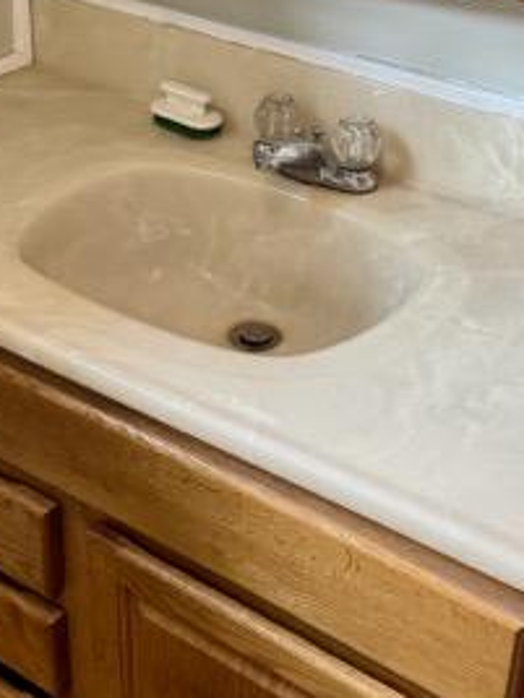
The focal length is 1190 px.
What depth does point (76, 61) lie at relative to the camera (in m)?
1.49

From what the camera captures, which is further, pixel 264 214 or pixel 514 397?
pixel 264 214

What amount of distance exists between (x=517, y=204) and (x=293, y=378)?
0.38 m

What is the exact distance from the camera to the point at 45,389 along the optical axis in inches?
41.4

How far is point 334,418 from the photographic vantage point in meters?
0.94

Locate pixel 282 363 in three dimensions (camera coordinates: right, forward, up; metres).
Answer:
(0.02, 1.00, -0.01)

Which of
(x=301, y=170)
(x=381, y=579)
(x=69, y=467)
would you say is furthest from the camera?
(x=301, y=170)

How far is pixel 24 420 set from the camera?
1.08 meters

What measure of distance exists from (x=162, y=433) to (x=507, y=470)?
0.93 feet

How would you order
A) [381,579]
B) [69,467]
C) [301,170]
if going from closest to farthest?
1. [381,579]
2. [69,467]
3. [301,170]

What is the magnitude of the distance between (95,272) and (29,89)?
31 cm

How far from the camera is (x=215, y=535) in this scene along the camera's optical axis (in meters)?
0.99

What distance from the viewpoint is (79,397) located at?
1.04 meters

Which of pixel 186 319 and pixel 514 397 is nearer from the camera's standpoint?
pixel 514 397

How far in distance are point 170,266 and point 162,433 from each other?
390 mm

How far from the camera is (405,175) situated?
128 cm

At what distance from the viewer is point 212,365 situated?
0.99 meters

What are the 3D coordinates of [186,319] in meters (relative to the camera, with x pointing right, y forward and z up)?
(-0.08, 1.32, 0.03)

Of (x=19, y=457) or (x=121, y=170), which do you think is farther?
(x=121, y=170)

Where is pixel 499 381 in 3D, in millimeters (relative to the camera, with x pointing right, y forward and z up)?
(196, 982, -26)

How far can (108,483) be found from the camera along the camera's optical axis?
1.05 m

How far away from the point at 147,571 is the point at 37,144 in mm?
537

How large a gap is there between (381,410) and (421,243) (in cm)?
28
